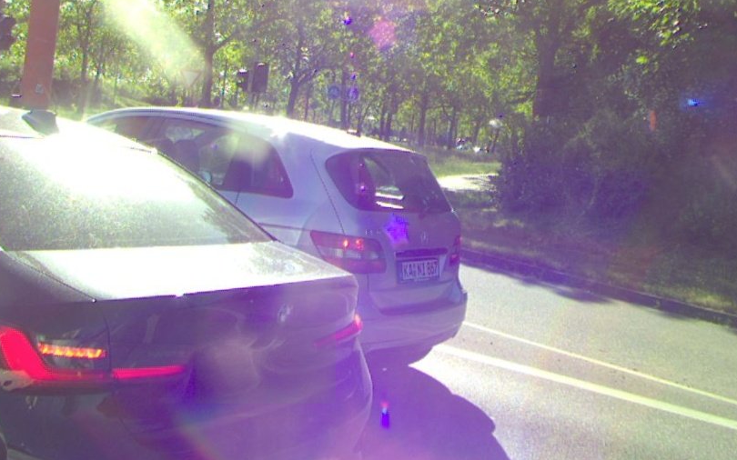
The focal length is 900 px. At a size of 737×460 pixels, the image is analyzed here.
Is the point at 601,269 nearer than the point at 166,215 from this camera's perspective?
No

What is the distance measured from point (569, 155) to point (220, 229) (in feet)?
48.0

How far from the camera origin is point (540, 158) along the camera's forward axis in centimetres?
1796

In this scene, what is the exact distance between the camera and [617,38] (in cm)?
1540

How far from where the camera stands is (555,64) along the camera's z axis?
34.8m

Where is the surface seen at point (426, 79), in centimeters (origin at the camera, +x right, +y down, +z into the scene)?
(194, -492, 3001)

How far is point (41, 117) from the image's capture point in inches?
144

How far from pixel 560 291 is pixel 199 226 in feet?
30.3

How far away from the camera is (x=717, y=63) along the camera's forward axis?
13035mm

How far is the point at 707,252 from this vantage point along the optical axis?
14.1 m

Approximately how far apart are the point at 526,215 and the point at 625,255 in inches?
138

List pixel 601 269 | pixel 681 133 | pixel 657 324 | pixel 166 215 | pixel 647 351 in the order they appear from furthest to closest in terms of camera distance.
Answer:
1. pixel 681 133
2. pixel 601 269
3. pixel 657 324
4. pixel 647 351
5. pixel 166 215

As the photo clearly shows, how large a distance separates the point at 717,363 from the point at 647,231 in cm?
698

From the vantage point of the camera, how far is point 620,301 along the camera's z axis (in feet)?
38.4

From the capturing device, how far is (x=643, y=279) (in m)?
12.5

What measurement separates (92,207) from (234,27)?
33700 millimetres

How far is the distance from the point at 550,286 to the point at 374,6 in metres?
20.6

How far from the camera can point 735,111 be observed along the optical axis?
1605 centimetres

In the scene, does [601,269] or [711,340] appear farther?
[601,269]

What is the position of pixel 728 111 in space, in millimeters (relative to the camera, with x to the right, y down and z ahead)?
(6443, -2066, 16047)

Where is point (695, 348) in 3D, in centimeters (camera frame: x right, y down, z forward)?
(323, 111, 908)

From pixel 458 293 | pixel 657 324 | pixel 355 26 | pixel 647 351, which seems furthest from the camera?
pixel 355 26

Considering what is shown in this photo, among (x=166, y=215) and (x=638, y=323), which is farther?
(x=638, y=323)
